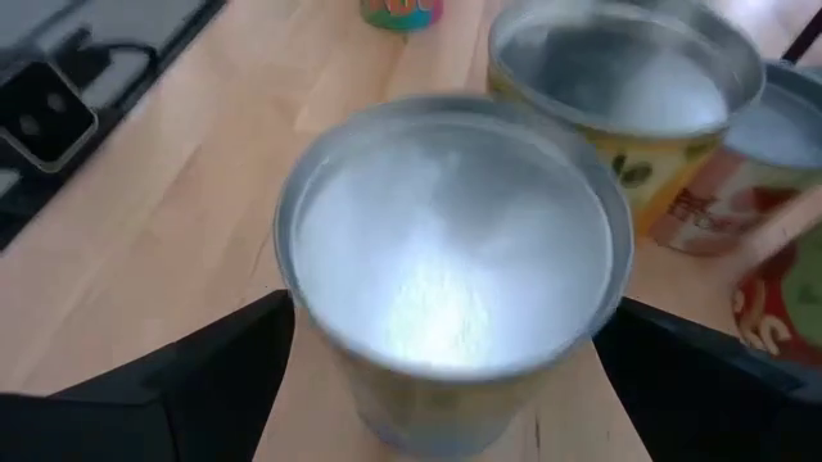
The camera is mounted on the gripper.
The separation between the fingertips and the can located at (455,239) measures 3 centimeters.
